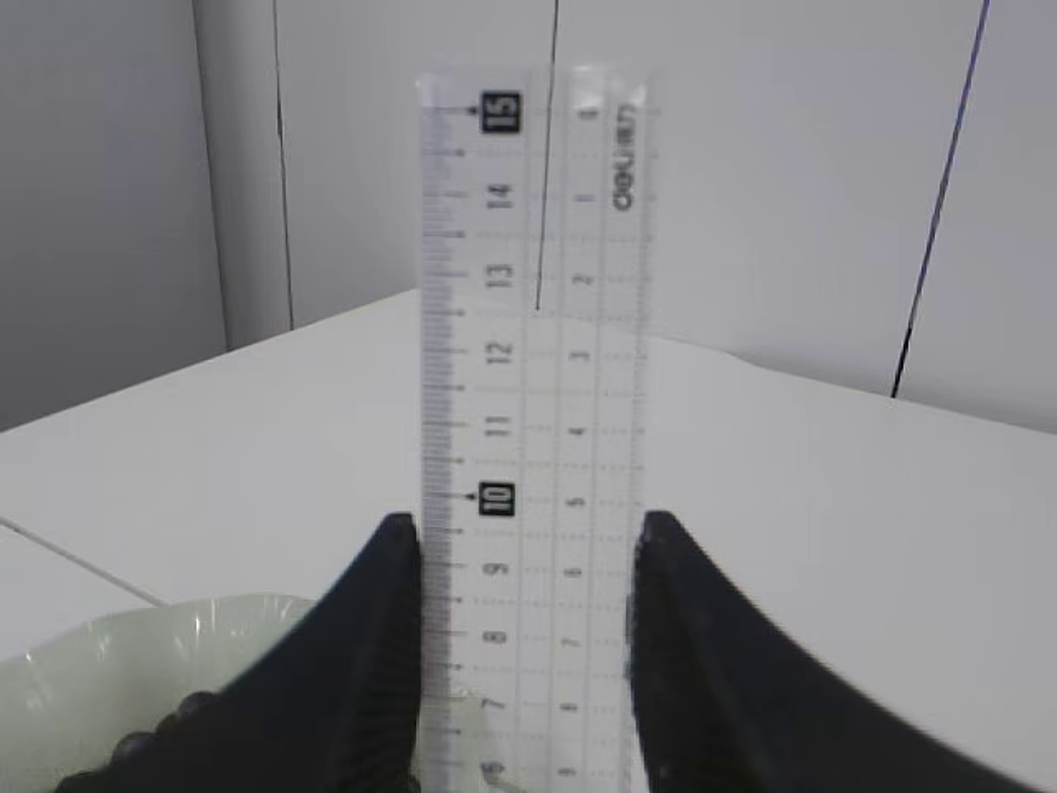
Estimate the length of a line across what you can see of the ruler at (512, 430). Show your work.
True size ~ 2.9 cm
Edge pixels: (421, 431), (640, 430)
Size in the image = sqrt((640 - 421)**2 + (431 - 430)**2) = 219 px
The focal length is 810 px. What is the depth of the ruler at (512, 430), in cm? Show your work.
Distance = focal length * true size / size in the image = 810 * 2.9 / 219 = 10.7 cm
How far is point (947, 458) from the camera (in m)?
0.66
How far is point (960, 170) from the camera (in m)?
0.69
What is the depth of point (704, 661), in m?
0.08
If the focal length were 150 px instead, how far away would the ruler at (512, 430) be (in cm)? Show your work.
Distance = focal length * true size / size in the image = 150 * 2.9 / 219 = 2.0 cm
